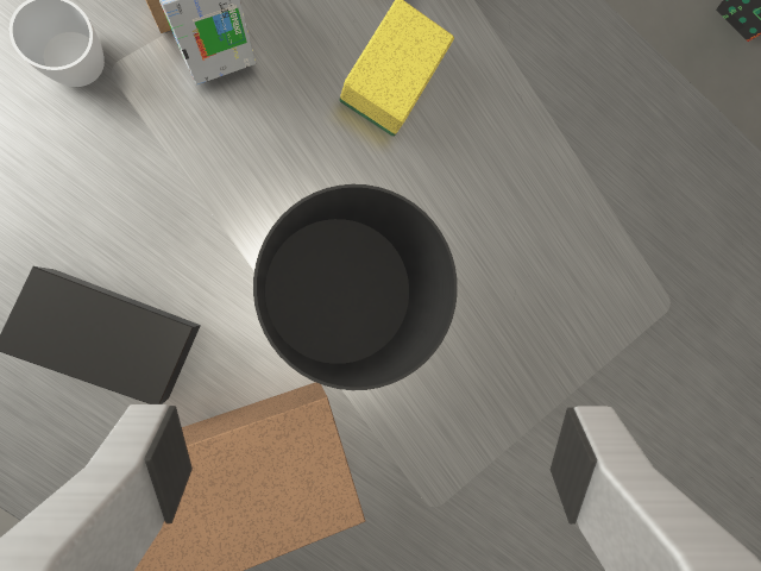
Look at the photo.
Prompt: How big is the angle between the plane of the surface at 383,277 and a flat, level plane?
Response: 0 deg

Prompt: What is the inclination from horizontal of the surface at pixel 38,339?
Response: 0 deg

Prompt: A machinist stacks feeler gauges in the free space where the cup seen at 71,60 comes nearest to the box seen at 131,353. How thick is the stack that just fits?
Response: 141mm

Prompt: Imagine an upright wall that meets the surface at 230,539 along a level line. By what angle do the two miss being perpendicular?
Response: 0 deg

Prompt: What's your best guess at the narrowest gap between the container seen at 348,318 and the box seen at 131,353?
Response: 52mm

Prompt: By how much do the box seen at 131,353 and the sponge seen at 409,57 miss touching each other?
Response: 224mm

